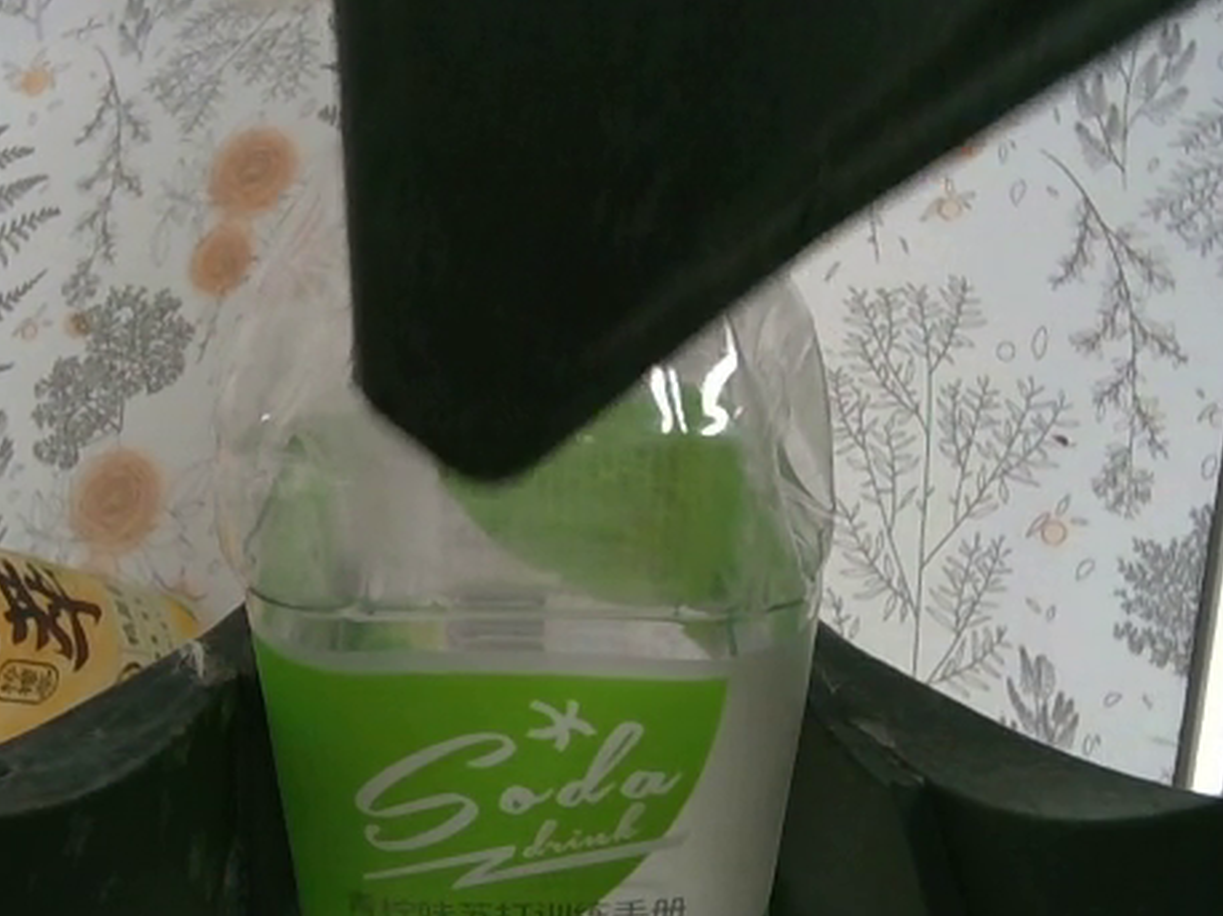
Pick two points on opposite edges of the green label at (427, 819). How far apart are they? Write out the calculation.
Real size ≈ 3.6 cm
Opposite edges: (287, 809), (684, 839)
Size in the image = √((684 - 287)² + (839 - 809)²) = 398 px
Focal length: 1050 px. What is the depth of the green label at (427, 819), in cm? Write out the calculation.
Distance = focal length · real size / size in the image = 1050 · 3.6 / 398 = 9.5 cm
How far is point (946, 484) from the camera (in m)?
0.345
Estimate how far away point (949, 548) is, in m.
0.339
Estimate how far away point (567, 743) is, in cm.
8.6
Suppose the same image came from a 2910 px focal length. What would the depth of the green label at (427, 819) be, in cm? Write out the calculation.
Distance = focal length · real size / size in the image = 2910 · 3.6 / 398 = 26.3 cm
